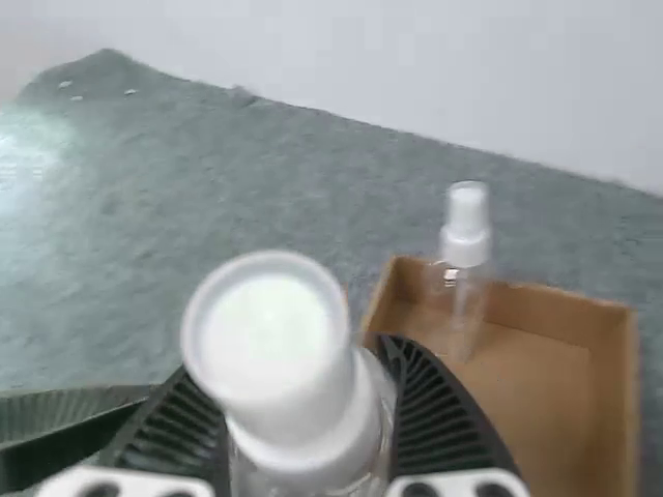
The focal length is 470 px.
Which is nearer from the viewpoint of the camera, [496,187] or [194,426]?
[194,426]

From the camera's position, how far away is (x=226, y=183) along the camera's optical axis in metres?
0.543

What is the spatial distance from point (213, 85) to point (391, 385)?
2.164ft

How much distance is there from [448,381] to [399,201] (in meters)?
0.427

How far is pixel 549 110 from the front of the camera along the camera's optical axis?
0.508 metres

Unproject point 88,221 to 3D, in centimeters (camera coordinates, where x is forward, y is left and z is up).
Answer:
(52.0, 27.9, 3.2)

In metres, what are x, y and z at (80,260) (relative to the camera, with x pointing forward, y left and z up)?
(0.484, 0.269, -0.011)

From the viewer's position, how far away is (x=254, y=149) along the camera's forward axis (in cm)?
58.0

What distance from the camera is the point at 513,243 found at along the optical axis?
0.473m

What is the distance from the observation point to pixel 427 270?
1.291 ft

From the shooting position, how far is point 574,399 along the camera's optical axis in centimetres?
36.9

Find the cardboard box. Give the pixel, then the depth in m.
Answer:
(548, 321), 0.390 m

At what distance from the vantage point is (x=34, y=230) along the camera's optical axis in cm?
51.9

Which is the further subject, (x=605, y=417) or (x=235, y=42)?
(x=235, y=42)

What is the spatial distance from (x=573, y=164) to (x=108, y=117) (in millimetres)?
604

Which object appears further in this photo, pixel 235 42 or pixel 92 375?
pixel 235 42

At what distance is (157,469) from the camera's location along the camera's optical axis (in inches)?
3.18

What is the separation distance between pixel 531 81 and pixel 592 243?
180 millimetres
